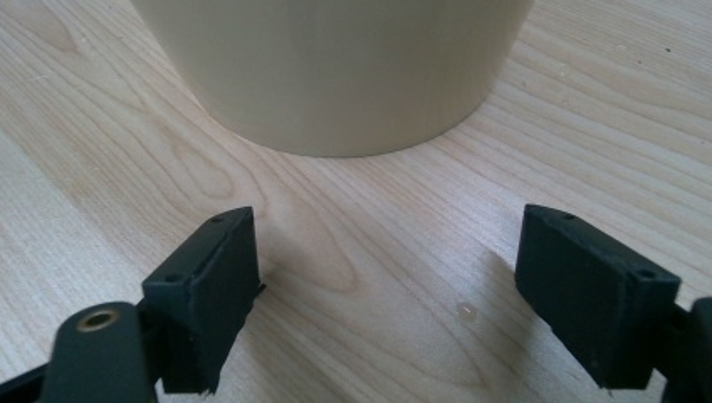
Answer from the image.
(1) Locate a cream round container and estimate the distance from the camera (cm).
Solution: [336, 68], 9.1 centimeters
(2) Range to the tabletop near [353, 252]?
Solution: about 10.8 centimeters
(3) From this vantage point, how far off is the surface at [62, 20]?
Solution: about 16.3 centimeters
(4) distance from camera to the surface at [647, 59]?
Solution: about 14.9 centimeters
